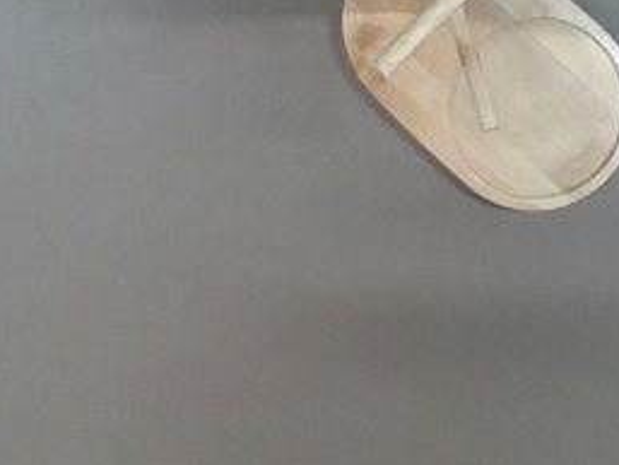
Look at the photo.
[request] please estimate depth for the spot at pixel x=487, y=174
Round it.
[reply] It's roughly 0.63 m from the lens.
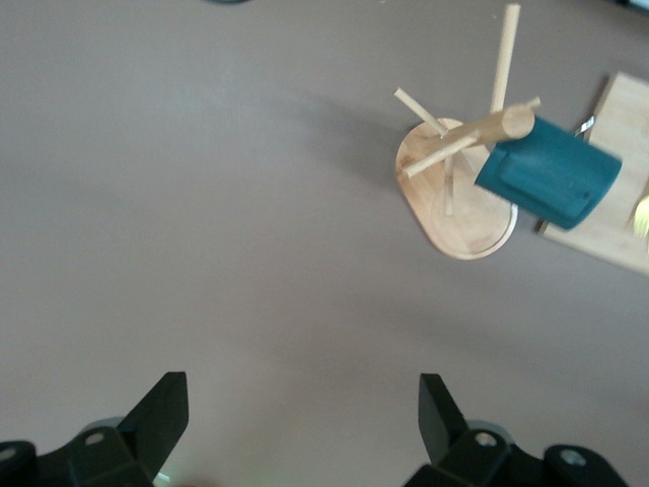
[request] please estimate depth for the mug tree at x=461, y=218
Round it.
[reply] It's roughly 0.58 m from the lens.
